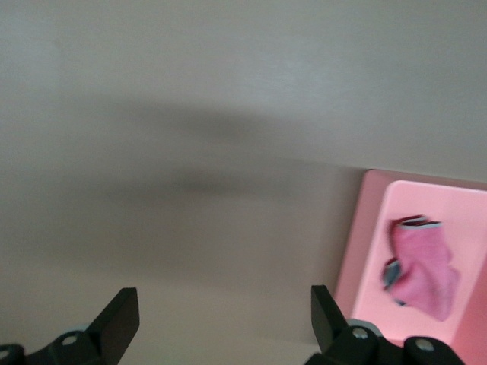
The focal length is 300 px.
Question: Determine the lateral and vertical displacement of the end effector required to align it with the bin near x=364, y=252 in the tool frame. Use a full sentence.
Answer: Aligning the claw with the bin near x=364, y=252 in the gripper's frame takes 17 cm right and 6 cm down.

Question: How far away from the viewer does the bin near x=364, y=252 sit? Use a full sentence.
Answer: Along the camera's viewing axis, the bin near x=364, y=252 is 39 cm out.

